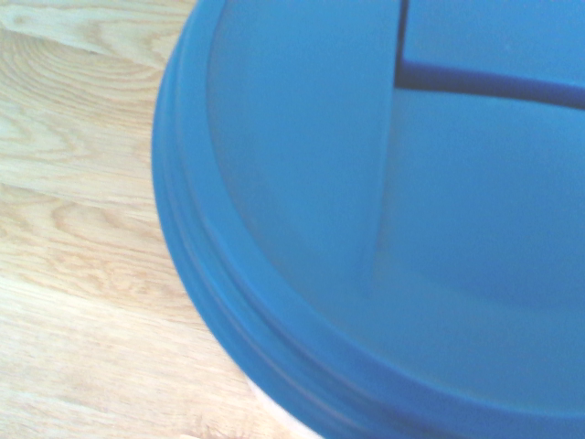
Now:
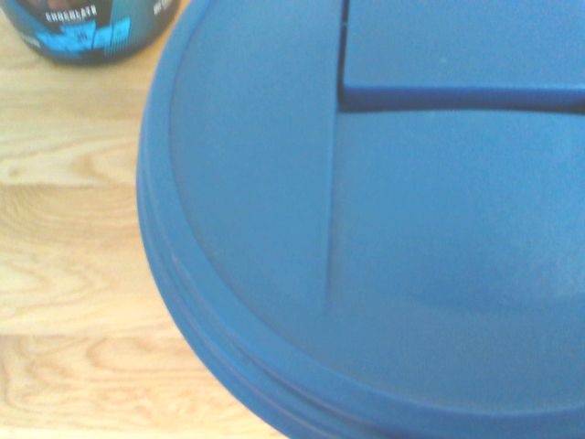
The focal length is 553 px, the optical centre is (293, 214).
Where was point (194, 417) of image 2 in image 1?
[144, 298]
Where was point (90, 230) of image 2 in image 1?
[82, 96]
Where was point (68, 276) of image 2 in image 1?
[50, 135]
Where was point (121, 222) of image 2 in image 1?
[115, 96]
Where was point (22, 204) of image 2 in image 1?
[20, 53]
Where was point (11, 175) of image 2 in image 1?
[15, 21]
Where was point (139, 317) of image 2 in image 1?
[112, 192]
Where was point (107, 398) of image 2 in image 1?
[62, 260]
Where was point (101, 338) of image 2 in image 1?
[69, 203]
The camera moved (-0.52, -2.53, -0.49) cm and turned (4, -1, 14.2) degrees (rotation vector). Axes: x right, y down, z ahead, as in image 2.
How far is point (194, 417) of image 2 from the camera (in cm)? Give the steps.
Same point in image 1: (144, 298)
Lens distortion: small
Corrected for the turn = (144, 298) rotated by (-4, 1, -14.2) degrees = (182, 371)
Shift in y = 371 - 417 = -46 px
Pixels from centre = 371 - 214 = 157 px
Depth = (focal length · move down - pixels from centre · move ahead) / shift = (553 · (-2.53) - 157 · (-0.49)) / (-46) = (-1399.09 - (-76.93)) / (-46) = -1322.16 / (-46) = 28.7 cm
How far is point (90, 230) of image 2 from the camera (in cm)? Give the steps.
Same point in image 1: (82, 96)
Lens distortion: small
Corrected for the turn = (82, 96) rotated by (-4, 1, -14.2) degrees = (77, 189)
Shift in y = 189 - 230 = -41 px
Pixels from centre = 189 - 214 = -25 px
Depth = (focal length · move down - pixels from centre · move ahead) / shift = (553 · (-2.53) - (-25) · (-0.49)) / (-41) = (-1399.09 - 12.25) / (-41) = -1411.34 / (-41) = 34.4 cm
